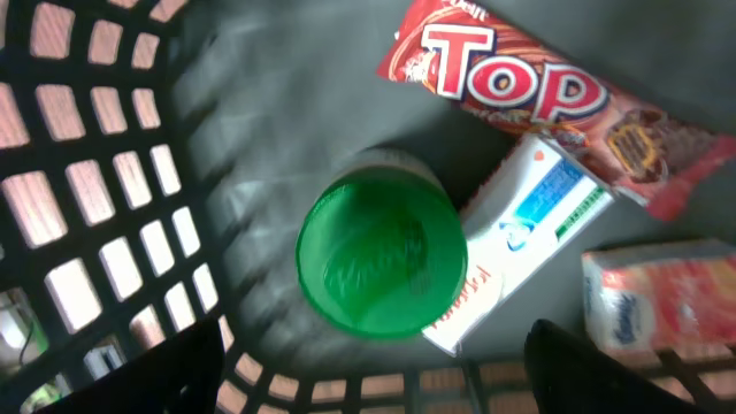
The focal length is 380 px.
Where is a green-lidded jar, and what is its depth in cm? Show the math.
Position in the image: (382, 251)
Opposite edges: (321, 313), (443, 191)
Size in the image = sqrt((443 - 321)**2 + (313 - 191)**2) = 173 px
True size ~ 6.6 cm
Depth = focal length * true size / size in the image = 380 * 6.6 / 173 = 14.5 cm
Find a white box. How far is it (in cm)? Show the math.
Position in the image: (543, 197)
Opposite edges: (464, 209), (530, 275)
Size in the image = sqrt((530 - 464)**2 + (275 - 209)**2) = 93 px
True size ~ 4.9 cm
Depth = focal length * true size / size in the image = 380 * 4.9 / 93 = 20.0 cm
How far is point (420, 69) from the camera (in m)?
0.183
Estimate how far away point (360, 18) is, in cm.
19.3
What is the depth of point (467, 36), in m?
0.174
